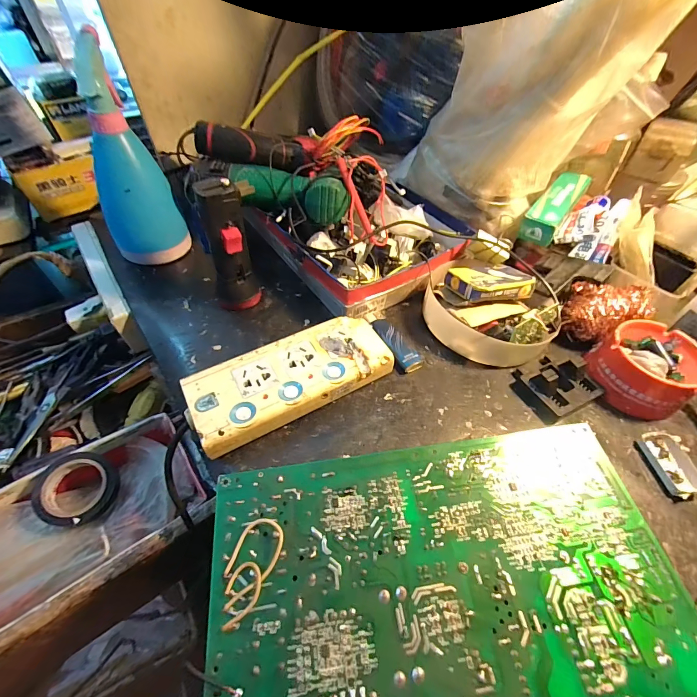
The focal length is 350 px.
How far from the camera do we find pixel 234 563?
8.07 inches

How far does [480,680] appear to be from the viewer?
0.180 m

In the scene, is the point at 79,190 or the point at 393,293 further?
the point at 79,190

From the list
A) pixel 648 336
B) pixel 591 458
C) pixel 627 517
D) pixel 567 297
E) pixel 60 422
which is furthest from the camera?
pixel 60 422

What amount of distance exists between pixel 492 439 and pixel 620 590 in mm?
108

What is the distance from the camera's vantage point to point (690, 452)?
301 millimetres

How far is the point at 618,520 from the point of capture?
228 millimetres

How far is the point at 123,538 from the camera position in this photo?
0.315 metres

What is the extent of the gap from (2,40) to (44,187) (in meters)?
1.890

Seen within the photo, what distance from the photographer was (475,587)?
20.5cm

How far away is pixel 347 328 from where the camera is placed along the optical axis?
1.086 ft

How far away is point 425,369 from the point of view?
340mm

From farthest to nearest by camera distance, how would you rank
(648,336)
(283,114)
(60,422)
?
(283,114) → (60,422) → (648,336)

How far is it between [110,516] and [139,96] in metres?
0.457

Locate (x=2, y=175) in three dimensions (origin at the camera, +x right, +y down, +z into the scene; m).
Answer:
(-0.457, -0.229, 0.457)

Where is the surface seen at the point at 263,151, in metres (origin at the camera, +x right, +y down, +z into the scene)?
(-0.100, -0.231, 0.406)

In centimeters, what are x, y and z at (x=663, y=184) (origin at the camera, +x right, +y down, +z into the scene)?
(38.6, -20.1, 42.5)

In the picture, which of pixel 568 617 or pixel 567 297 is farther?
pixel 567 297

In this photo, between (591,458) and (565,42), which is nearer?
(591,458)

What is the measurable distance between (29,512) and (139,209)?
312 millimetres

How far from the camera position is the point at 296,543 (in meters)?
0.214

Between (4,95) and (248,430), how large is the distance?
48.7cm

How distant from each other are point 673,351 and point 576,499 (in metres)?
0.206
